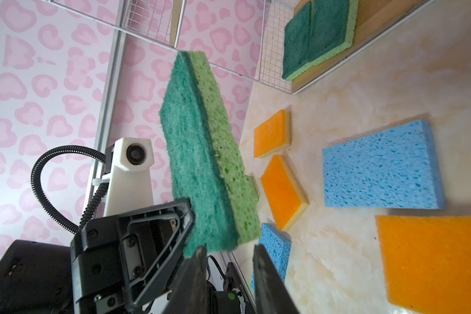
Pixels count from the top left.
- Which of these two is closer to the gripper's fingertips: the orange sponge at (287,201) or the green sponge at (209,178)?
- the green sponge
- To get to the green sponge at (209,178), must the light blue sponge at (381,169) move right or left in the picture?
- left
- Is the orange sponge at (287,201) at a larger or smaller distance from the camera than the light blue sponge at (381,169)? Say farther or closer.
- farther
